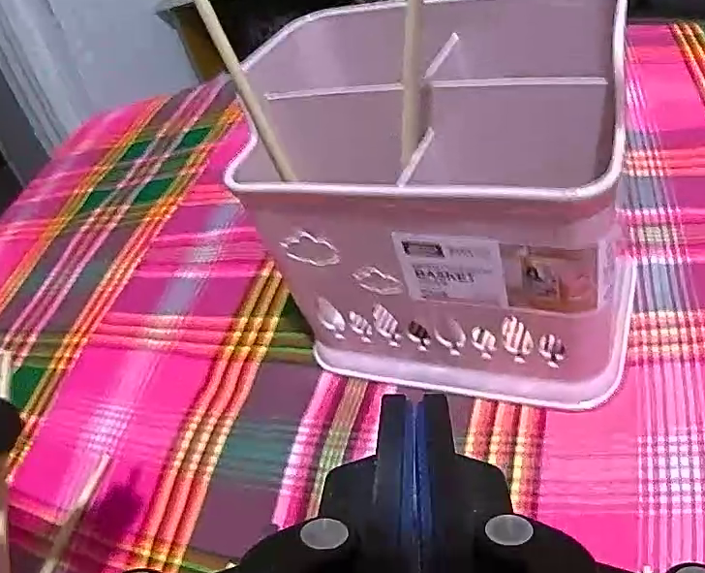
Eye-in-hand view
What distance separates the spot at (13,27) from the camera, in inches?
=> around 39.3 in
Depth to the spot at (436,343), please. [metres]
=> around 0.243 m
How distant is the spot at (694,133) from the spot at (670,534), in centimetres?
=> around 26.3 cm
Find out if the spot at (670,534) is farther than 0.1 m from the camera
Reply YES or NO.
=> YES
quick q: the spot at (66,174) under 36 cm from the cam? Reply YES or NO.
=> NO
